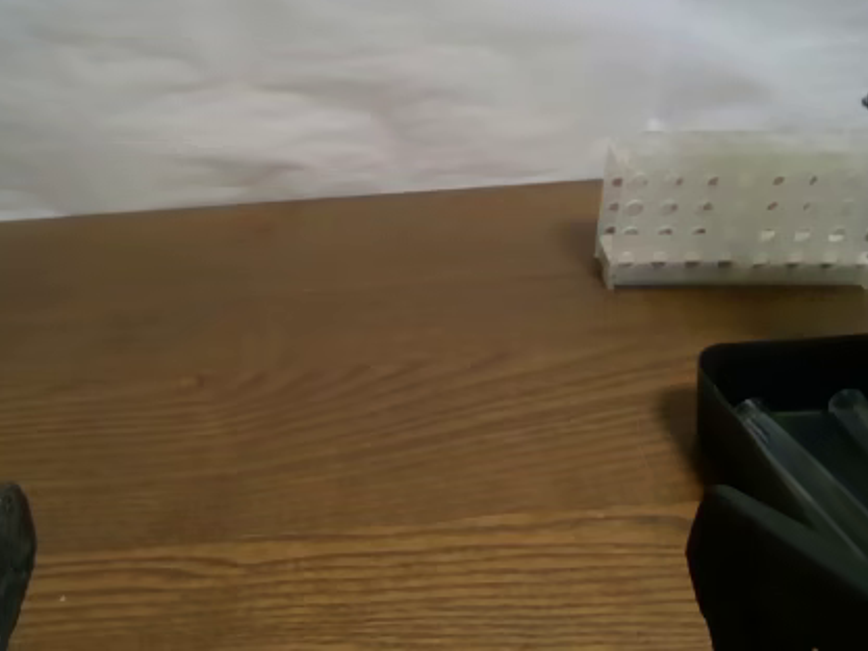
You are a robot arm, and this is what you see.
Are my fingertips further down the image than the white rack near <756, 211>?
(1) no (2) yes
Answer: 2
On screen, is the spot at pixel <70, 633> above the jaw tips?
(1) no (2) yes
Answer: 1
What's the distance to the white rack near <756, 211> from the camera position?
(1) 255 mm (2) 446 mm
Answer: 2
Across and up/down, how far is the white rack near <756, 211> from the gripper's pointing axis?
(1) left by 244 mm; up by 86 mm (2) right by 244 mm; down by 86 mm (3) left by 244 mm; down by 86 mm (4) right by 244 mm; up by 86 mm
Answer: 2
